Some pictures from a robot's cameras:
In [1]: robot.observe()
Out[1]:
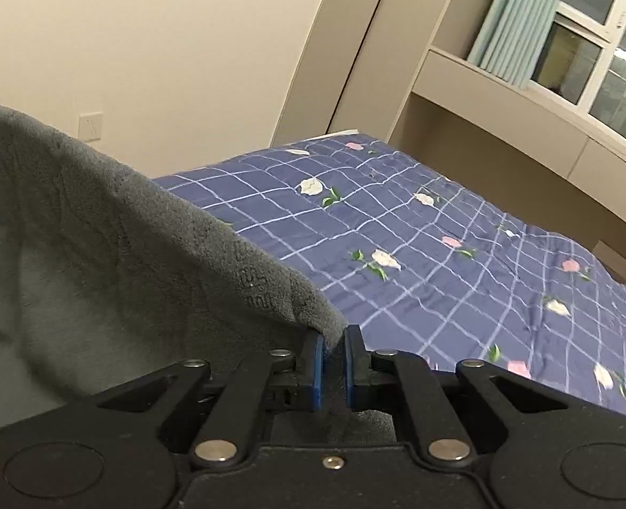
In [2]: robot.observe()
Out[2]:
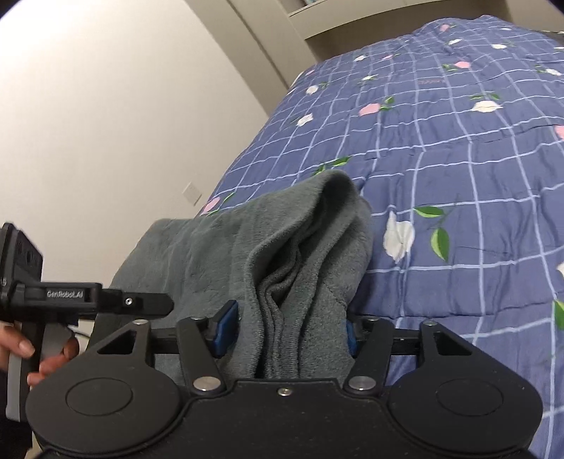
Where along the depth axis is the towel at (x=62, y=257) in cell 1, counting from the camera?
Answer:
About 6.8 in
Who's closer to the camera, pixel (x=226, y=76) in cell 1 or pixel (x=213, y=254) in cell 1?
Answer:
Pixel (x=213, y=254) in cell 1
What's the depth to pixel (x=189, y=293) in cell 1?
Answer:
About 5.9 in
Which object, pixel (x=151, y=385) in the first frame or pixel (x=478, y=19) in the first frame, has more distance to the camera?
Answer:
Pixel (x=478, y=19) in the first frame
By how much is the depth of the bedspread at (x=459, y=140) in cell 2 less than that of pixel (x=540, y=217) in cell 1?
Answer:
51.3 in
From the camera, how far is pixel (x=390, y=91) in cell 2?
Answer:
About 18.3 in
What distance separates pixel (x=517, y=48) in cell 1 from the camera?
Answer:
About 58.5 in
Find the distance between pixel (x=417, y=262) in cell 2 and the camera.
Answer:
About 8.1 in
